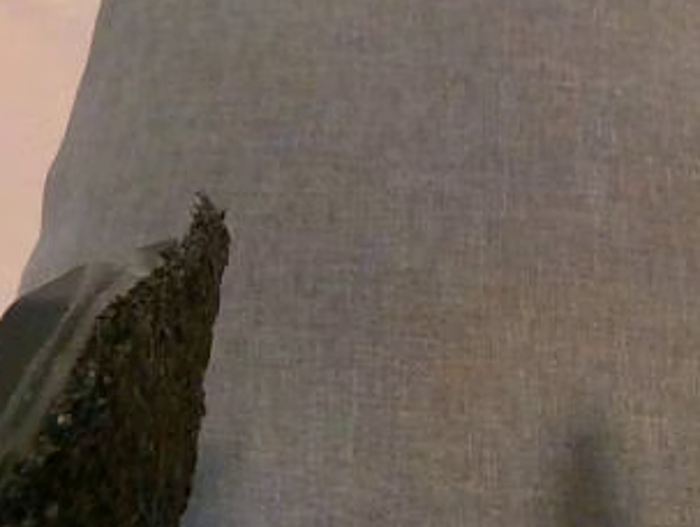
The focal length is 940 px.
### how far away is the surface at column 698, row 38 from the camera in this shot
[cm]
around 23.1 cm

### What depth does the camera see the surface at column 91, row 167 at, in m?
around 0.263 m

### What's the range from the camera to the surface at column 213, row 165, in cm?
around 23.8 cm

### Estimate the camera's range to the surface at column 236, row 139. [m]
around 0.239 m

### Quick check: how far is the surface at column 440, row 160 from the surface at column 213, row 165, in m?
around 0.058 m

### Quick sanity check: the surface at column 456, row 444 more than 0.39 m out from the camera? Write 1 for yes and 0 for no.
0

